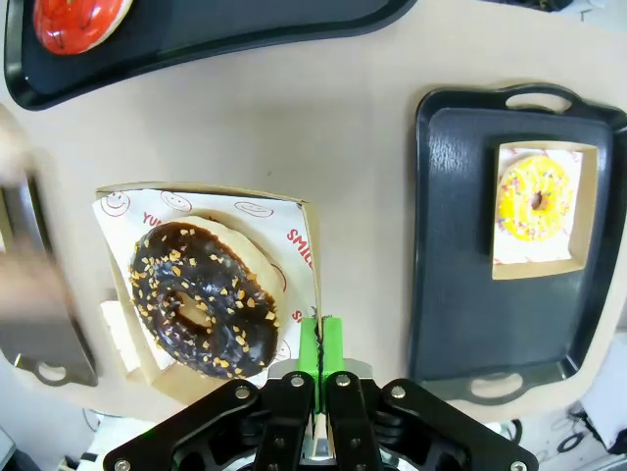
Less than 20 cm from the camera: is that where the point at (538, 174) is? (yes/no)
No
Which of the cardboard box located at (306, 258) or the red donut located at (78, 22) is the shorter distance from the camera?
The cardboard box
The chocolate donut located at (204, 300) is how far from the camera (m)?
Around 0.146 m
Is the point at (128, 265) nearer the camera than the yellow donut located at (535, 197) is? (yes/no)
Yes
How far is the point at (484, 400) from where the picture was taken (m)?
Around 0.430 m
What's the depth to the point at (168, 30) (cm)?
Around 30.7 cm
